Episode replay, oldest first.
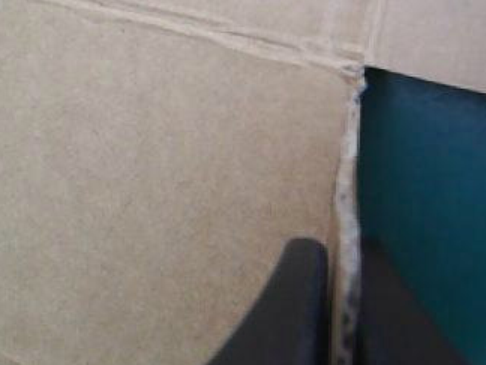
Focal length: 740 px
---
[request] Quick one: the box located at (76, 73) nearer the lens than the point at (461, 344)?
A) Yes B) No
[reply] B) No
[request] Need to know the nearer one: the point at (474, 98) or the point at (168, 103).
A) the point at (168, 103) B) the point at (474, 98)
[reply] B) the point at (474, 98)
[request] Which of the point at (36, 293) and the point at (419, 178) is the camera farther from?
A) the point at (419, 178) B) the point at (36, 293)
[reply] B) the point at (36, 293)
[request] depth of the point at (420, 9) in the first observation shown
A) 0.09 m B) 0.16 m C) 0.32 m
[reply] B) 0.16 m
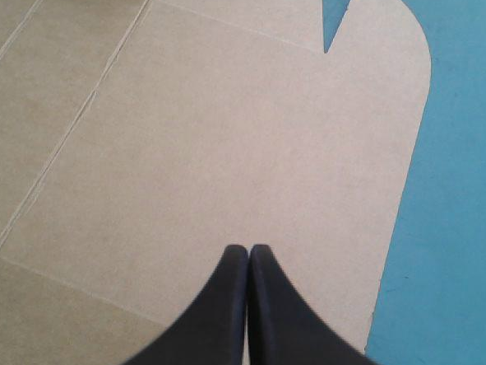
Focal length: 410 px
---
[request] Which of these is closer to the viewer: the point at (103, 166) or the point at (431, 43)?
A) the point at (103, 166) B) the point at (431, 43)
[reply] A) the point at (103, 166)
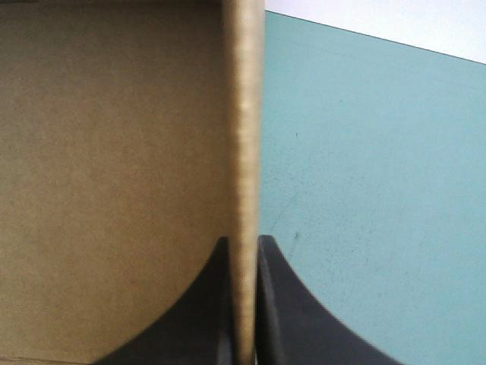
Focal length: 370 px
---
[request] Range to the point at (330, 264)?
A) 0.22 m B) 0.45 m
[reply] B) 0.45 m
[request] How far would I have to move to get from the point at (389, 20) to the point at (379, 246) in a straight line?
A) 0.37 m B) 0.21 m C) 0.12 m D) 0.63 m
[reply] A) 0.37 m
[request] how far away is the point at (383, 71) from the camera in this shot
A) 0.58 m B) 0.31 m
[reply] A) 0.58 m
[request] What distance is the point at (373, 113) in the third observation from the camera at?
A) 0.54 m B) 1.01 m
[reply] A) 0.54 m
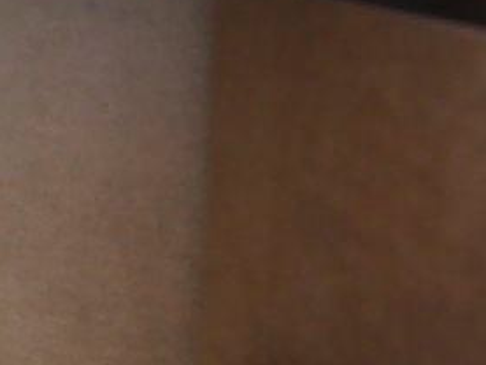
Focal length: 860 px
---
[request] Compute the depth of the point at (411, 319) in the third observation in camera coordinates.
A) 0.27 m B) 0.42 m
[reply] B) 0.42 m
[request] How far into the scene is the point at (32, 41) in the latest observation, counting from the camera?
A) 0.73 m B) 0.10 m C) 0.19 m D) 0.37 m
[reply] C) 0.19 m
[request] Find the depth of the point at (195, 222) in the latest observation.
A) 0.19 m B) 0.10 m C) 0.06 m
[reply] A) 0.19 m
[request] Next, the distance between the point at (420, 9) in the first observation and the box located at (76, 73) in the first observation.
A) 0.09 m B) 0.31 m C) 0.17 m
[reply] A) 0.09 m
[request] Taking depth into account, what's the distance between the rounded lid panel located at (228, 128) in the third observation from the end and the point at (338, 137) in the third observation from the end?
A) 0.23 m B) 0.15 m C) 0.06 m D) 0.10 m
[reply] D) 0.10 m
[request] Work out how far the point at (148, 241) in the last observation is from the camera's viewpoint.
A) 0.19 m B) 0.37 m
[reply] A) 0.19 m
